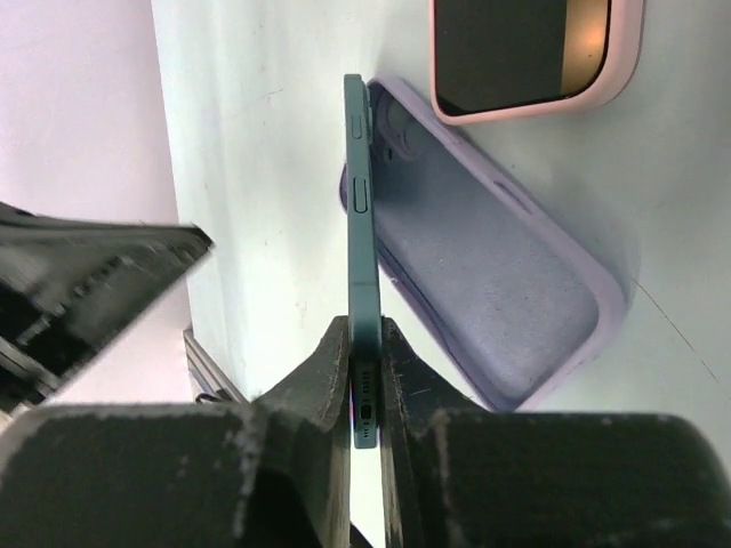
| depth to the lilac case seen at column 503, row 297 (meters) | 0.18 |
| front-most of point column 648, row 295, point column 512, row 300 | point column 648, row 295 |
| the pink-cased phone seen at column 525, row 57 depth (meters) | 0.14 |
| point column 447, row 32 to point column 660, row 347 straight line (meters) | 0.13 |
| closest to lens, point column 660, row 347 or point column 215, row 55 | point column 660, row 347 |
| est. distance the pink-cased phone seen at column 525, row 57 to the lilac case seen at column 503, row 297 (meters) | 0.09 |
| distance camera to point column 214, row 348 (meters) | 0.60 |
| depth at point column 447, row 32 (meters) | 0.17 |
